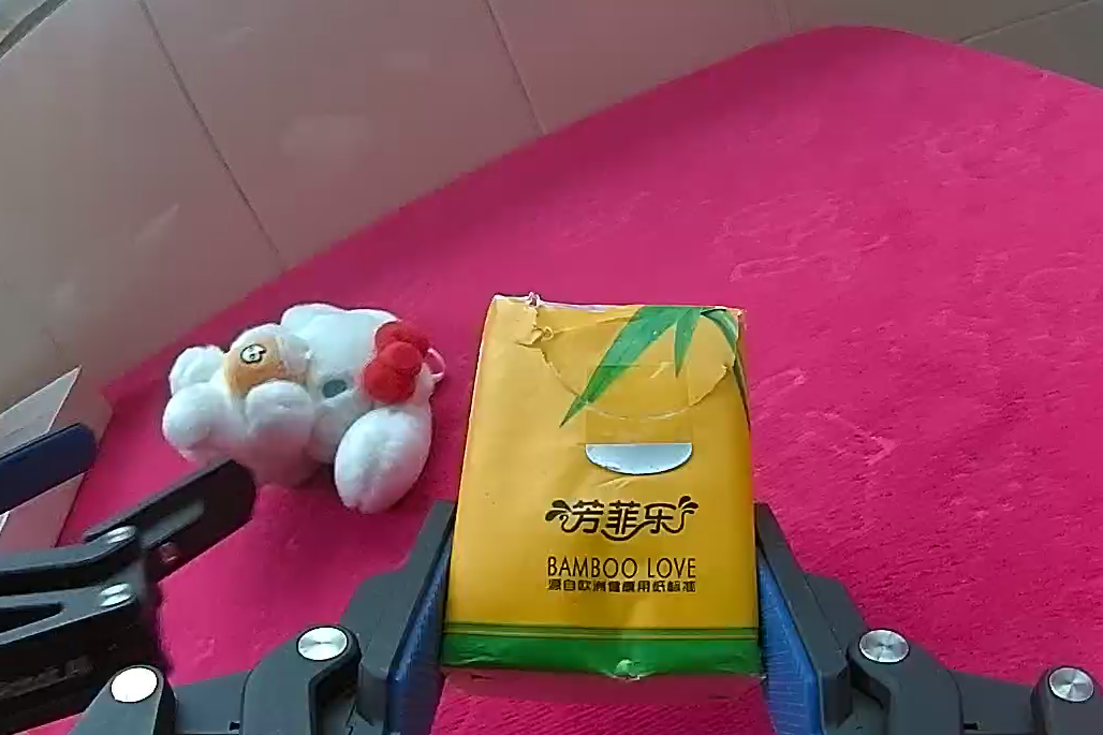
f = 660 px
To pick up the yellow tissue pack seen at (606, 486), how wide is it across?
4.7 centimeters
